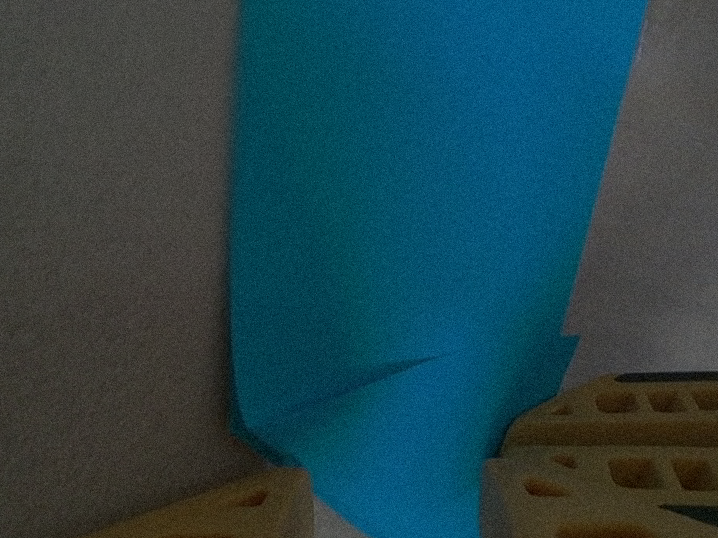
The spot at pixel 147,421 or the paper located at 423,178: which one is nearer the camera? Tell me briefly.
the spot at pixel 147,421
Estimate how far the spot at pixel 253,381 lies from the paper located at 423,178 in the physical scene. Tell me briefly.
approx 0.043 m
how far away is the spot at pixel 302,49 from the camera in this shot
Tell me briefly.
Estimated at 0.078 m.
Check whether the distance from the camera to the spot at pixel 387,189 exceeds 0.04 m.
Yes.
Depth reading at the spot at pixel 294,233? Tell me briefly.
0.086 m or so.
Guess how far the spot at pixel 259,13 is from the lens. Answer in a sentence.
I'd say 0.073 m.
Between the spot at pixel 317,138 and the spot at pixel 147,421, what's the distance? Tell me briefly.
Around 0.044 m, point to point.
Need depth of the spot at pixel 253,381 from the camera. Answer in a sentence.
The spot at pixel 253,381 sits about 0.088 m away.
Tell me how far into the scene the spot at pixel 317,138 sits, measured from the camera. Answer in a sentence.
It's about 0.084 m away.
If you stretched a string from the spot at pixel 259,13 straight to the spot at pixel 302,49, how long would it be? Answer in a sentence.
They're about 0.007 m apart.
